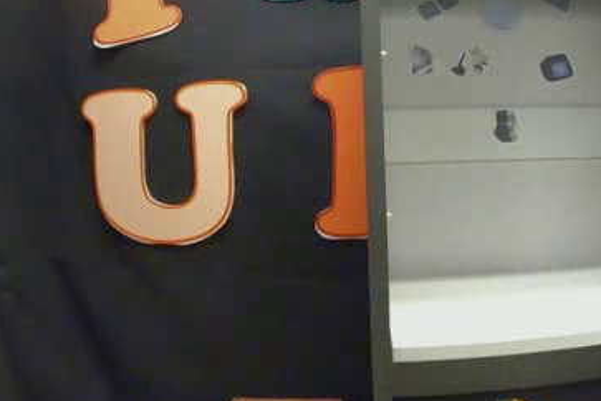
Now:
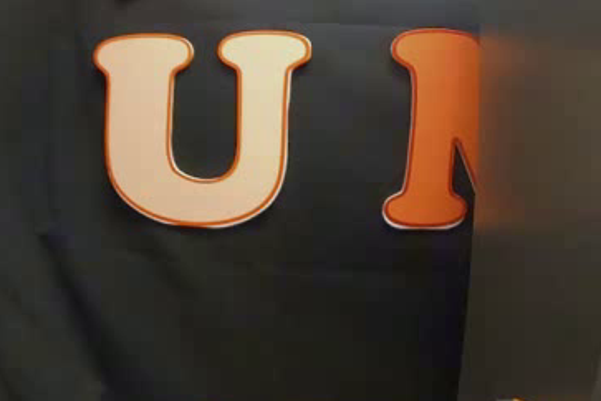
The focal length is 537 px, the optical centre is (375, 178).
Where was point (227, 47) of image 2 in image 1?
[182, 96]
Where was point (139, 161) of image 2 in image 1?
[121, 193]
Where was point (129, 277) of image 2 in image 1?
[121, 288]
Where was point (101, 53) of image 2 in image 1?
[86, 106]
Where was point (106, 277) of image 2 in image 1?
[103, 289]
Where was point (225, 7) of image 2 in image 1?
[180, 62]
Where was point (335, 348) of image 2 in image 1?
[288, 344]
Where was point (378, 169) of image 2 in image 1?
[309, 190]
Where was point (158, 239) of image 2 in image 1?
[141, 256]
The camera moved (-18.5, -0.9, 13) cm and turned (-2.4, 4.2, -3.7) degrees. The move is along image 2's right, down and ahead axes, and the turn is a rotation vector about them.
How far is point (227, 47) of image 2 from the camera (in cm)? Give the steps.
Match in image 1: (182, 96)
Lens distortion: too large to triangulate
Depth by eye: about 76.7 cm
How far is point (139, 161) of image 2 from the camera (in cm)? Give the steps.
Match in image 1: (121, 193)
Lens distortion: too large to triangulate
Depth by eye: about 77.4 cm
